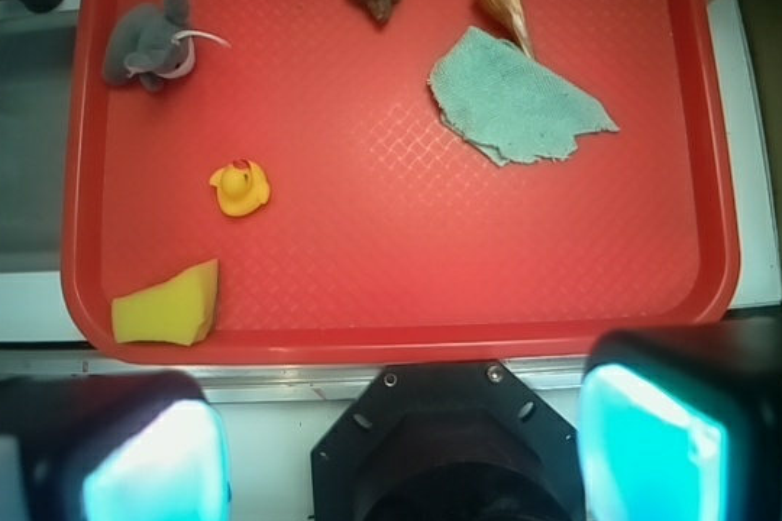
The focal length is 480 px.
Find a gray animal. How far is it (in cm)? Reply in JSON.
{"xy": [148, 41], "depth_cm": 26.8}
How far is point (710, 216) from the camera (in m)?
0.285
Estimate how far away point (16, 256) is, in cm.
30.0
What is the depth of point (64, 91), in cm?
31.1
